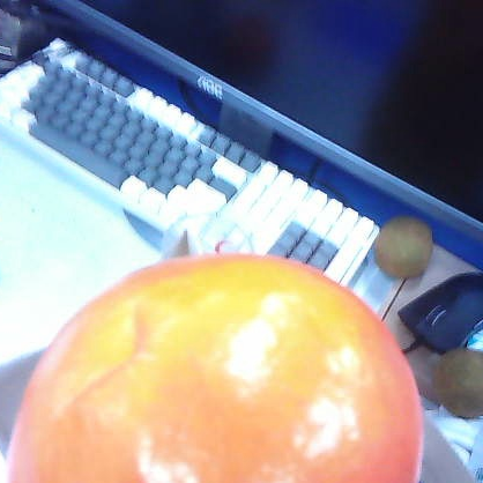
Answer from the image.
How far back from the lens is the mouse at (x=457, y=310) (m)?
0.499 metres
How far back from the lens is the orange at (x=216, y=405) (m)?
0.079 metres
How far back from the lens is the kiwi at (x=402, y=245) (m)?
0.544 metres
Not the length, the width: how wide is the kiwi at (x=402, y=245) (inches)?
2.3 inches
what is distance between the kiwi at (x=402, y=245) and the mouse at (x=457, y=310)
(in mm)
88 millimetres
